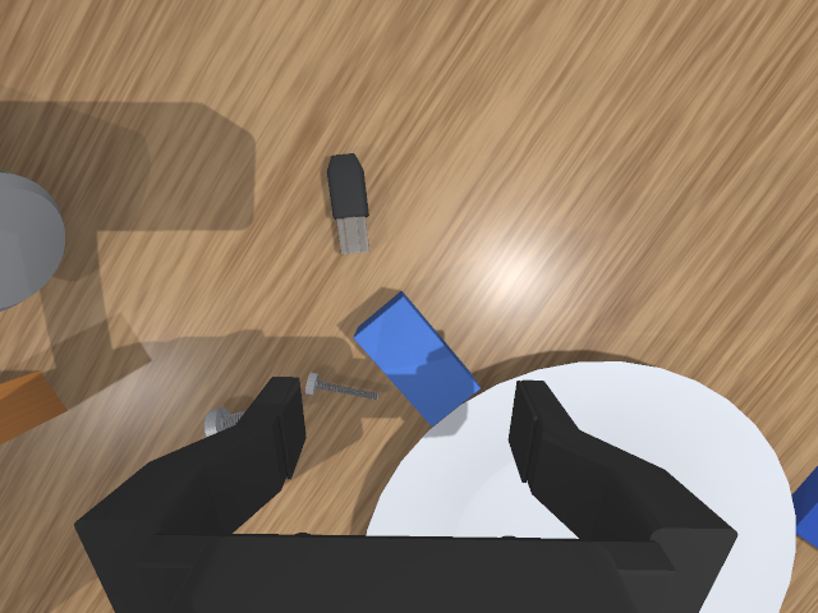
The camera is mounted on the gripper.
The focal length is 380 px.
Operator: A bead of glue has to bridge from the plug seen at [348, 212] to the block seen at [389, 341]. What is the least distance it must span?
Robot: about 22 mm
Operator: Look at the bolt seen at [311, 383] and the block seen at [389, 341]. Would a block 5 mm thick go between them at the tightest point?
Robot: yep
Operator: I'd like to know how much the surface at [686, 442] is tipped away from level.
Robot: about 16°
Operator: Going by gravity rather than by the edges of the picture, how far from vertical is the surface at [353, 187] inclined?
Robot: about 88°
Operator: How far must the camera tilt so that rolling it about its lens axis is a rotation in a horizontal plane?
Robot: about 9°
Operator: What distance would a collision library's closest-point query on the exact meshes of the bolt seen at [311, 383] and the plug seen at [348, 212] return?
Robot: about 55 mm
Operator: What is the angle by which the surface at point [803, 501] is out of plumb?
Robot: about 0°
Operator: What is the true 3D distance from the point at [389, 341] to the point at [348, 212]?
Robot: about 55 mm
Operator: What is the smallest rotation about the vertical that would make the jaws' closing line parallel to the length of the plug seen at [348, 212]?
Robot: about 83°
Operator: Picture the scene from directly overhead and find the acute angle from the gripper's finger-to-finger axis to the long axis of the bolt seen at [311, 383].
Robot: about 12°
